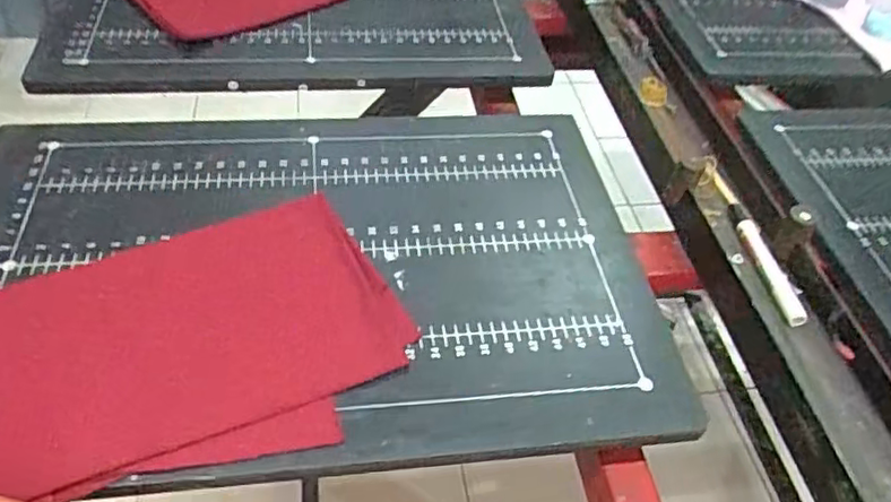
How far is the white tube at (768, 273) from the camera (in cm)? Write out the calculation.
Edge pixels: (742, 219), (801, 325)
Physical size: about 10.8 cm
Apparent size = sqrt((801 - 742)^2 + (325 - 219)^2) = 121 px
Focal length: about 710 px
Distance from the camera = focal length * physical size / apparent size = 710 * 10.8 / 121 = 63.4 cm
